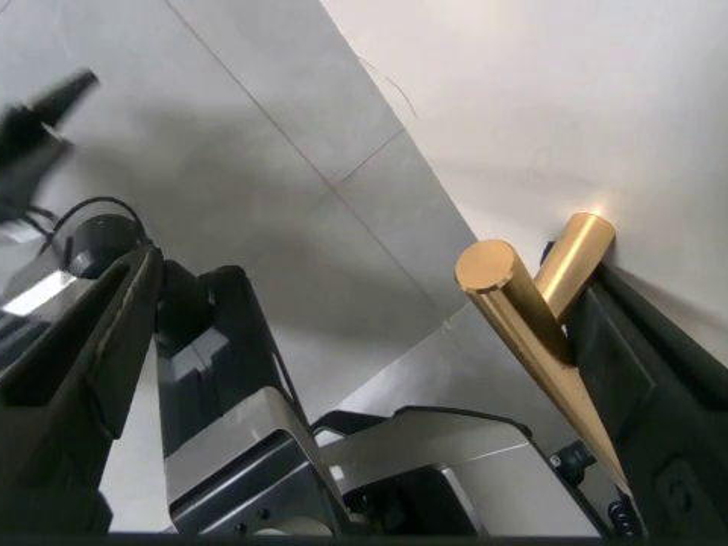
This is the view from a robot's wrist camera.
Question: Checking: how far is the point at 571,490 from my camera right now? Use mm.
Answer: That's 667 mm.

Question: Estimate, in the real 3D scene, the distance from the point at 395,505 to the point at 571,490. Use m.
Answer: Straight line: 0.239 m.

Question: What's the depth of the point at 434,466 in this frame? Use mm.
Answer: Its depth is about 731 mm.

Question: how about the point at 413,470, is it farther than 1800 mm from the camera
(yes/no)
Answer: no

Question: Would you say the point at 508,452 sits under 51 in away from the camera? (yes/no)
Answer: yes

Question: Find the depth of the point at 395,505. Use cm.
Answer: I'd estimate 73.2 cm.

